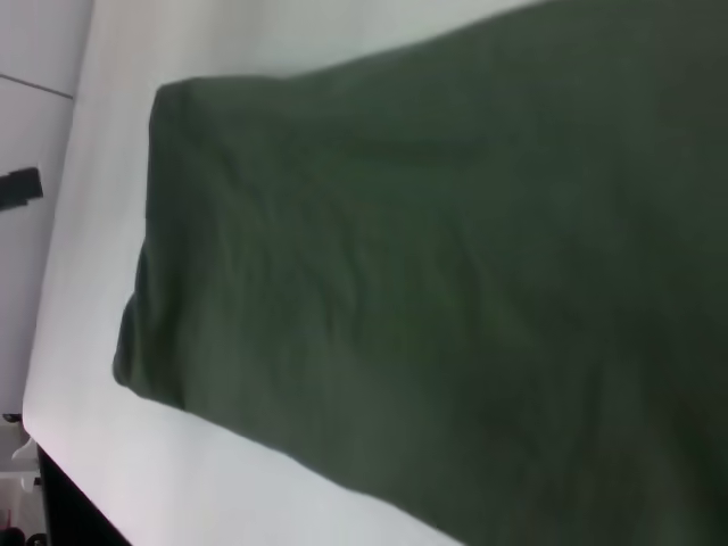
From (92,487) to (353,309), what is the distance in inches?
16.53

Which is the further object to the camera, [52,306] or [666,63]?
[52,306]

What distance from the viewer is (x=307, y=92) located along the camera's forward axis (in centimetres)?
42.3

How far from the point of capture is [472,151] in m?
0.318

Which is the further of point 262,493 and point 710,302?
point 262,493

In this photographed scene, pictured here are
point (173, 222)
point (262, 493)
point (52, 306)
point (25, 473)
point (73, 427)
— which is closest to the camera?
point (262, 493)

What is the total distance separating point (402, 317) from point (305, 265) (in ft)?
0.306

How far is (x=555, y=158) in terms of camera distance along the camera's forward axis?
28.2cm

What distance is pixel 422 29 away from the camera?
38.3 centimetres

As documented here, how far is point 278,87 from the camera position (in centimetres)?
44.7

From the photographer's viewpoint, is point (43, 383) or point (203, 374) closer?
point (203, 374)

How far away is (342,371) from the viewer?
0.374 metres

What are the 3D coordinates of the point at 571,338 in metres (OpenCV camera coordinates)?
(0.078, 0.024, 0.268)

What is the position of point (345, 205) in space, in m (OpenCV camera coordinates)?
(-0.014, -0.039, 0.388)

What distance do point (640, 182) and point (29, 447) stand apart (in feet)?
13.219

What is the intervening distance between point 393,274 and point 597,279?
0.385 ft

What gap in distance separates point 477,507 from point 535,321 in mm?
84

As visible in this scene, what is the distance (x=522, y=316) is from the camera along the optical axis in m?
0.286

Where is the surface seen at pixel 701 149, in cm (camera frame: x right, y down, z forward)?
(11.4, -4.3, 23.9)

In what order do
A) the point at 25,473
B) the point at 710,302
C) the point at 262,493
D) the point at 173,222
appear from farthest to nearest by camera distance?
the point at 25,473 > the point at 173,222 > the point at 262,493 > the point at 710,302

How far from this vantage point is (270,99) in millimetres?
452

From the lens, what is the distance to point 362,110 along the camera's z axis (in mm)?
384

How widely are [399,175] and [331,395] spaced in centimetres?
12.5
